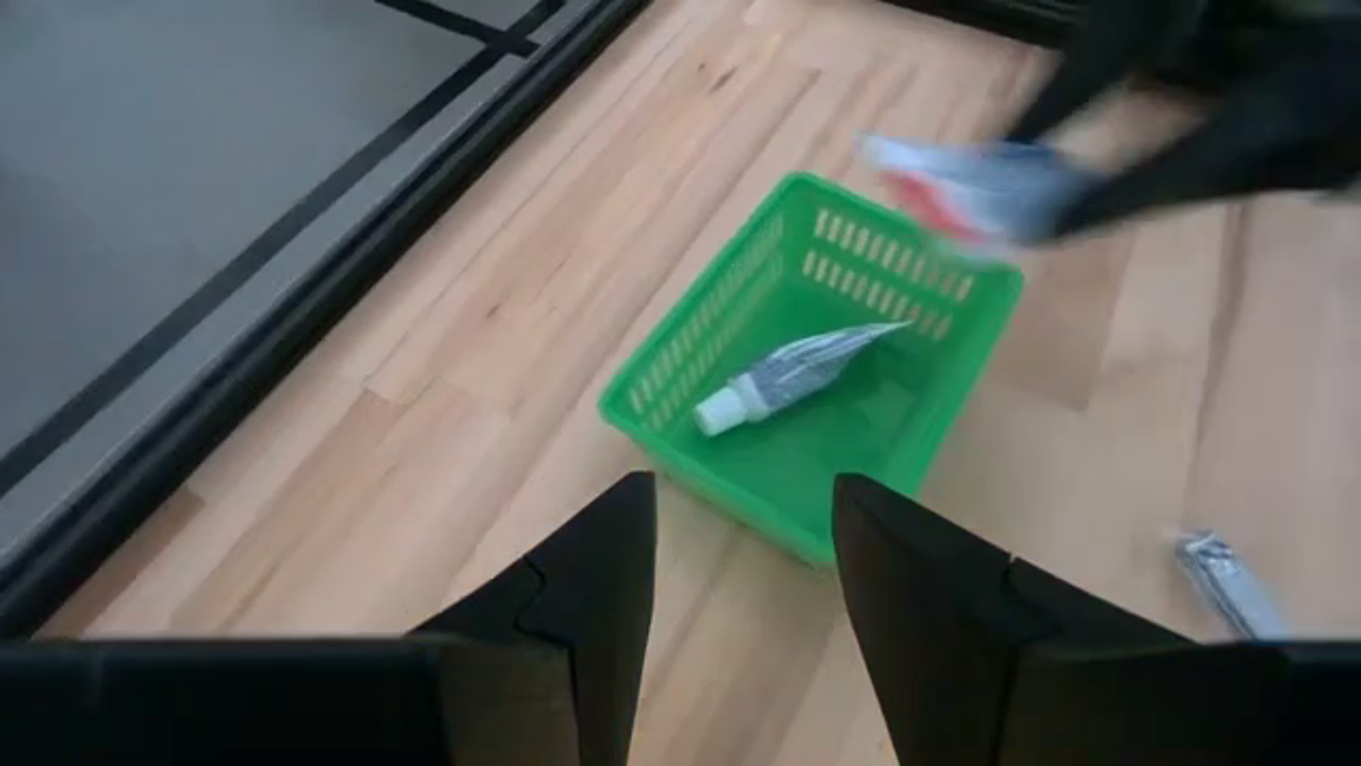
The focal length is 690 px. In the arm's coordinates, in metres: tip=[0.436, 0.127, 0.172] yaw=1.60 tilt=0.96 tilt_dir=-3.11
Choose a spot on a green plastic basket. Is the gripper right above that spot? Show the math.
Green plastic basket: at (853, 320)
Spot straight below the gripper: (716, 714)
Offset right in the picture: about 0.071 m
Offset up in the picture: about 0.174 m
Picture right, in the arm's axes = (cos(yaw), sin(yaw)) = (cos(1.60), sin(1.60)) = (-0.029, 1.000)
Picture up, in the arm's axes = (-sin(yaw), cos(yaw)) = (-1.000, -0.029)
Move = offset right * picture right + offset up * picture up = 0.071 * (-0.029, 1.000) + 0.174 * (-1.000, -0.029) = (-0.176, 0.066) m
Goal = tip + move = (0.436, 0.127) + (-0.176, 0.066) = (0.260, 0.193) m
Distance to move = sqrt((-0.176)^2 + 0.066^2) = 0.188 m
Lined up (within 0.02 m)? 0.188 >= 0.02, so no
